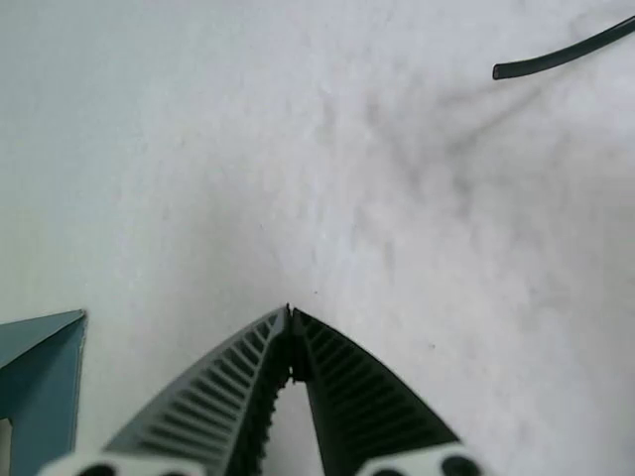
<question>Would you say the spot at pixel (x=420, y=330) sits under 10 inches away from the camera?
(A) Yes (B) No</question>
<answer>A</answer>
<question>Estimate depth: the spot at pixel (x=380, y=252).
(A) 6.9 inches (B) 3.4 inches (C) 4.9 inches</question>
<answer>A</answer>
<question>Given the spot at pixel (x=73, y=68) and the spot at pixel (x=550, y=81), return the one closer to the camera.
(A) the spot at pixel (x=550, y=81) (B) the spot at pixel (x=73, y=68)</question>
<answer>A</answer>
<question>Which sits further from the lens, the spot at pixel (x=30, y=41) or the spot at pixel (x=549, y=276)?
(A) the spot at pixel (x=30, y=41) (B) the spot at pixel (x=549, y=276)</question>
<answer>A</answer>
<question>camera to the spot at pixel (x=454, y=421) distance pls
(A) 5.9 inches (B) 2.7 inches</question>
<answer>A</answer>
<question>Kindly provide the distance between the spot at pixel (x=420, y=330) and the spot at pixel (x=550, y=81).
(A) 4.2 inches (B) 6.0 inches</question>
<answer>A</answer>
